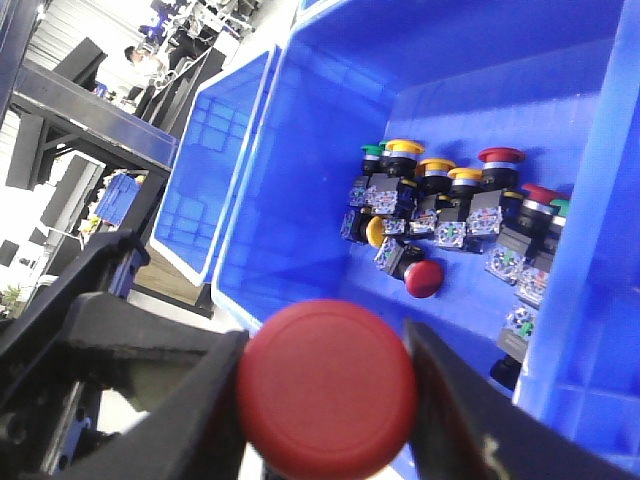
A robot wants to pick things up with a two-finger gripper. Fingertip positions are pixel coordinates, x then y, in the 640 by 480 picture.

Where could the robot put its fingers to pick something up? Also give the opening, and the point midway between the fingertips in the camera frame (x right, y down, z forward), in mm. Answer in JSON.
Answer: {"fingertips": [[398, 224], [421, 141]], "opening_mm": 90, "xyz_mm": [96, -47, 505]}

